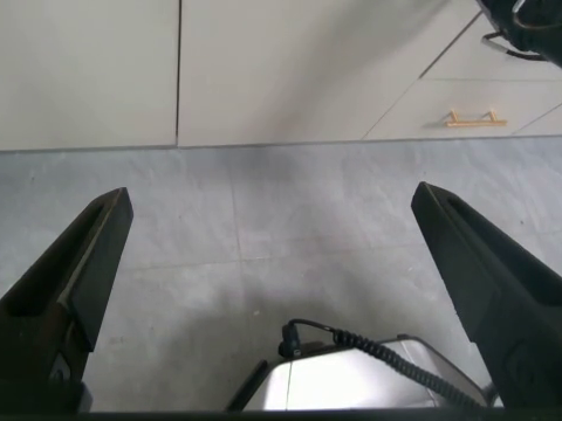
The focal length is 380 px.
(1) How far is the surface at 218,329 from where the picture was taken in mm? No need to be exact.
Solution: 737
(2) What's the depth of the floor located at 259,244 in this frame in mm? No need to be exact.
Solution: 820
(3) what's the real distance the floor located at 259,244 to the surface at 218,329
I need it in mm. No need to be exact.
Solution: 196
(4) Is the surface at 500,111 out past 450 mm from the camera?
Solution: yes
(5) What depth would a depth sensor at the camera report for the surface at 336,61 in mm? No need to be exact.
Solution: 576
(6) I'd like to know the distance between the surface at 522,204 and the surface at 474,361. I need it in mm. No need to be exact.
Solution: 475
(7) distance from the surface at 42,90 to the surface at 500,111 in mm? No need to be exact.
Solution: 899
